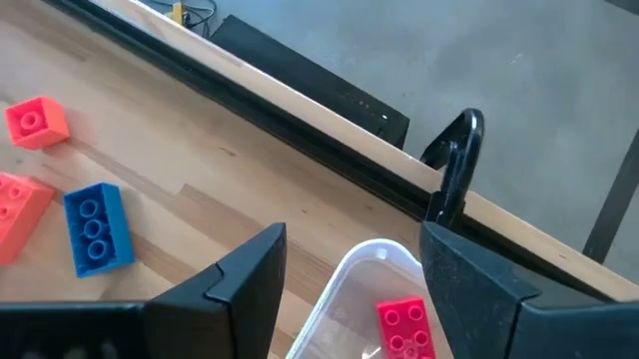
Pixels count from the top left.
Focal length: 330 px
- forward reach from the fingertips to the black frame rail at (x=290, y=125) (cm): 16.3
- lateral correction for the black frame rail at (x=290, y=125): left
